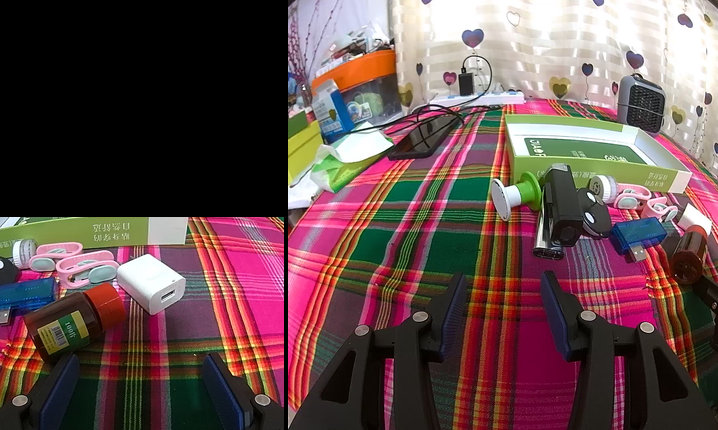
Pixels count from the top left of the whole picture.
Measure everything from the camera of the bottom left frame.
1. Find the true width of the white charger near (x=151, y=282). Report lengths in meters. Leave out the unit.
0.044
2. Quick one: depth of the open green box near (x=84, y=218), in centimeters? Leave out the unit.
17.8
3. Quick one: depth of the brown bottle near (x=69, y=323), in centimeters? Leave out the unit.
11.0
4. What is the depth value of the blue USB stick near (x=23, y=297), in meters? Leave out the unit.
0.141
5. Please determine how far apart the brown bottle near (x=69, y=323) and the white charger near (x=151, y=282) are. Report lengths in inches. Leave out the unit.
2.3
